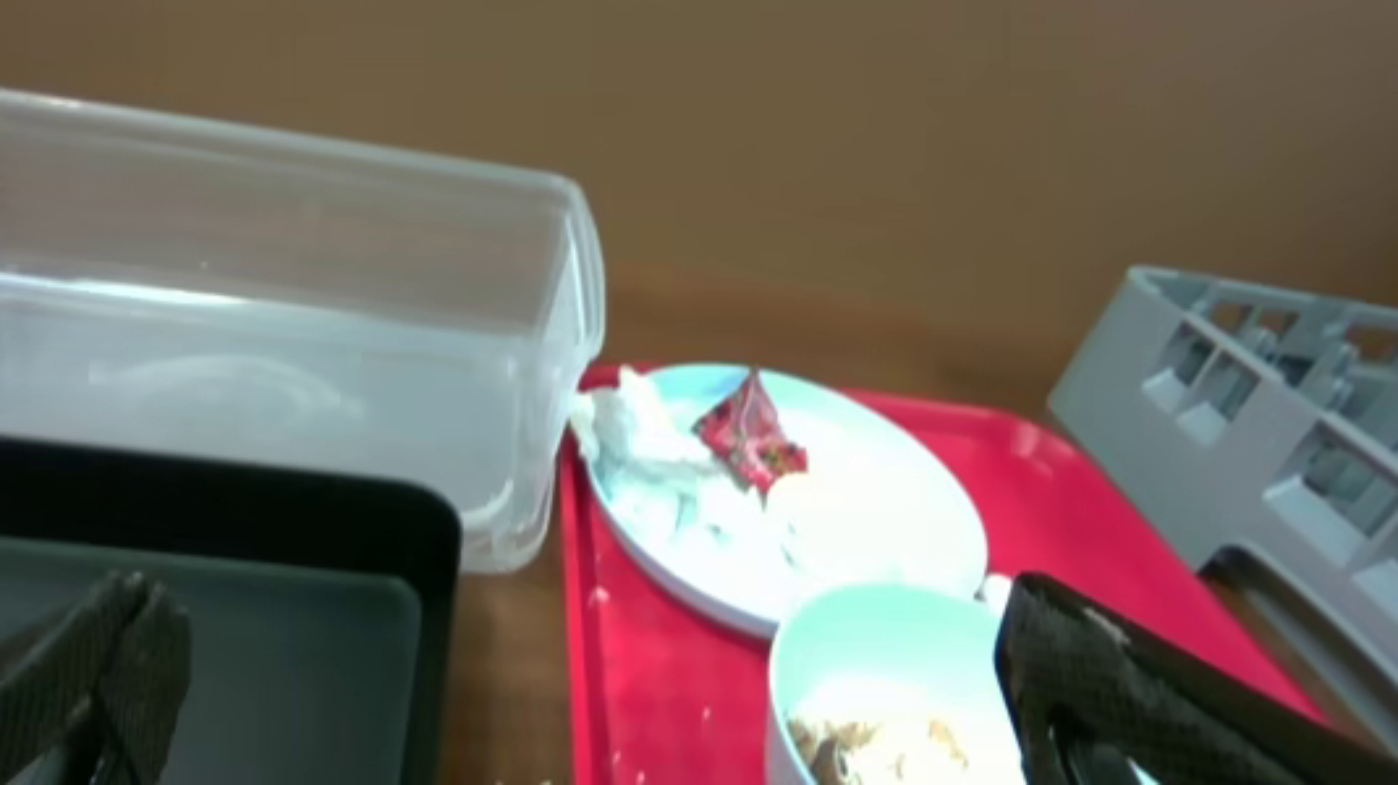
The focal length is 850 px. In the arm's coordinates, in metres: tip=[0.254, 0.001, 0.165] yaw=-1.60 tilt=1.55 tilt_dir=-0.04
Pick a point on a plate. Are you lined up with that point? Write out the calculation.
Plate: pixel (739, 584)
Spot straight below the gripper: below the picture
Error right in the picture: about 0.092 m
Error up in the picture: about 0.182 m
Picture right, in the arm's axes = (cos(yaw), sin(yaw)) = (cos(-1.60), sin(-1.60)) = (-0.029, -1.000)
Picture up, in the arm's axes = (-sin(yaw), cos(yaw)) = (1.000, -0.029)
Move = error right * picture right + error up * picture up = 0.092 * (-0.029, -1.000) + 0.182 * (1.000, -0.029) = (0.179, -0.097) m
Goal = tip + move = (0.254, 0.001) + (0.179, -0.097) = (0.433, -0.096) m
Distance to move = sqrt(0.179^2 + (-0.097)^2) = 0.204 m
Lined up (within 0.02 m)? 0.204 >= 0.02, so no
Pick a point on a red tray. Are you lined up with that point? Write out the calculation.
Red tray: pixel (663, 671)
Spot straight below the gripper: below the picture
Error right in the picture: about 0.061 m
Error up in the picture: about 0.145 m
Picture right, in the arm's axes = (cos(yaw), sin(yaw)) = (cos(-1.60), sin(-1.60)) = (-0.029, -1.000)
Picture up, in the arm's axes = (-sin(yaw), cos(yaw)) = (1.000, -0.029)
Move = error right * picture right + error up * picture up = 0.061 * (-0.029, -1.000) + 0.145 * (1.000, -0.029) = (0.143, -0.065) m
Goal = tip + move = (0.254, 0.001) + (0.143, -0.065) = (0.397, -0.064) m
Distance to move = sqrt(0.143^2 + (-0.065)^2) = 0.157 m
Lined up (within 0.02 m)? 0.157 >= 0.02, so no
